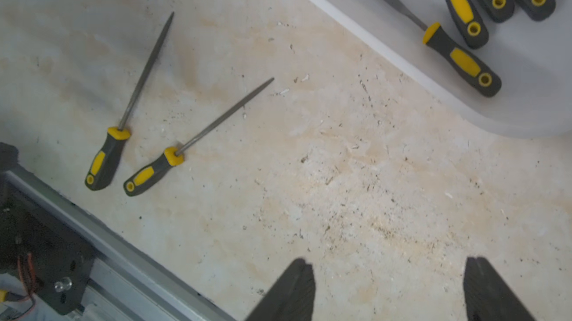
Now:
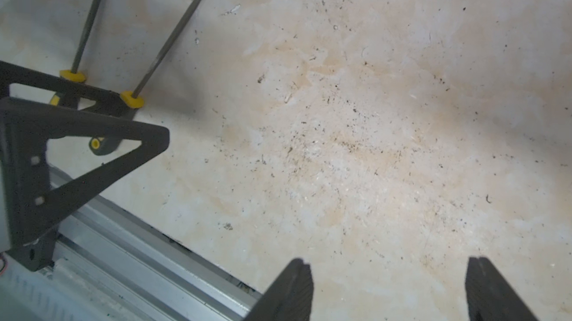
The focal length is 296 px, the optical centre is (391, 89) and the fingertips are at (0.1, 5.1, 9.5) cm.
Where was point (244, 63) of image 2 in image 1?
[289, 142]
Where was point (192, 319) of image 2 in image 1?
out of view
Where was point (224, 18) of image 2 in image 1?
[273, 98]
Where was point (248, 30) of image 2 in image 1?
[295, 112]
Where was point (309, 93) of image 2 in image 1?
[349, 179]
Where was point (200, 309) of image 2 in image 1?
out of view
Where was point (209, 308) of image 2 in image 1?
out of view
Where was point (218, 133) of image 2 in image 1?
[258, 203]
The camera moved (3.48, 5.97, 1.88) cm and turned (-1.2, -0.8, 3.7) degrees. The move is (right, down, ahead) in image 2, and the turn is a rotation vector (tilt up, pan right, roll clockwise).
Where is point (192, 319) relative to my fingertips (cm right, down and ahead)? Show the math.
Match in image 1: out of view, so can't triangulate
Estimated depth ≈ 24.5 cm
Right of the camera ≈ -16.5 cm
Down from the camera ≈ 17.9 cm
Offset = (right, down, depth) - fingertips = (-16.5, 17.9, 24.5) - (0.1, 5.1, 9.5) = (-16.6, 12.8, 15.0) cm
Between the fingers? no
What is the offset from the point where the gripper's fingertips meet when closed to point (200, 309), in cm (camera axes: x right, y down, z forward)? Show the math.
Match in image 1: out of view, so can't triangulate
Estimated depth ≈ 24.4 cm
Right of the camera ≈ -15.8 cm
Down from the camera ≈ 17.0 cm
Offset = (right, down, depth) - fingertips = (-15.8, 17.0, 24.4) - (0.1, 5.1, 9.5) = (-15.9, 11.9, 14.9) cm
Between the fingers? no
